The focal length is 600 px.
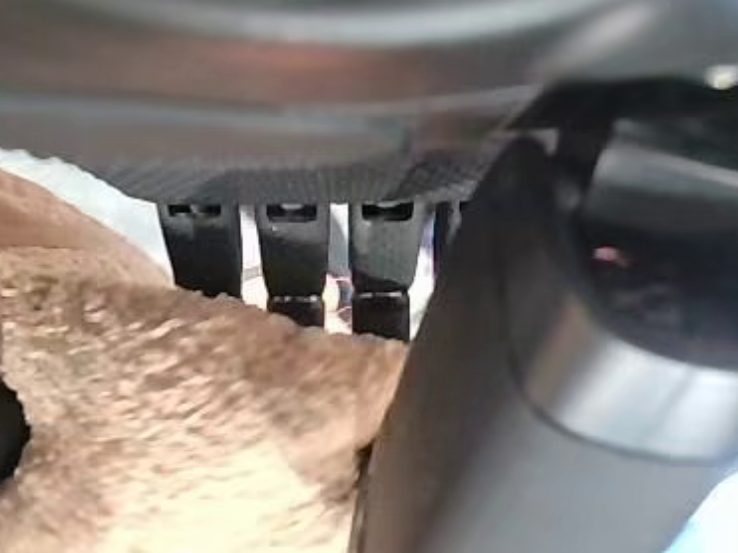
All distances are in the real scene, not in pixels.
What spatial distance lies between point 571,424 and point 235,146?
45 mm

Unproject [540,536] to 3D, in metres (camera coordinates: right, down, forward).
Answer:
(0.019, 0.029, 0.066)

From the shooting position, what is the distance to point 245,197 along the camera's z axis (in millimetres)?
95

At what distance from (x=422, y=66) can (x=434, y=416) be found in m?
0.038

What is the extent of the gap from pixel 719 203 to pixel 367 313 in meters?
0.110

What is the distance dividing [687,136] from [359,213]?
82mm

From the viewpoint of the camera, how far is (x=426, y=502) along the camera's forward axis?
0.074 meters

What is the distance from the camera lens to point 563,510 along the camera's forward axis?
0.063 meters

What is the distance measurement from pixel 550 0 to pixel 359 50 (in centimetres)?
1.5

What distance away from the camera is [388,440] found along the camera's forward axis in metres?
0.085

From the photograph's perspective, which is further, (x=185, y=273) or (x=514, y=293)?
(x=185, y=273)

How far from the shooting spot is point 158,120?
6.3cm

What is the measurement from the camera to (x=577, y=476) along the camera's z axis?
60mm

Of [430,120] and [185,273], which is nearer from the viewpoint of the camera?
[430,120]

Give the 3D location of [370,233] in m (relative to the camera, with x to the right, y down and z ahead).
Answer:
(0.000, -0.009, 0.140)

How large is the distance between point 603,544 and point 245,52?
2.42 inches

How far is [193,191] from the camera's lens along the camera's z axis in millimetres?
93

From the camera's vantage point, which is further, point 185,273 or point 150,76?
point 185,273

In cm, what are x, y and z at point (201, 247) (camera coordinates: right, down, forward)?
(-3.2, -0.5, 11.6)

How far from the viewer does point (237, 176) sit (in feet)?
0.282

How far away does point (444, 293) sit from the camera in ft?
0.235
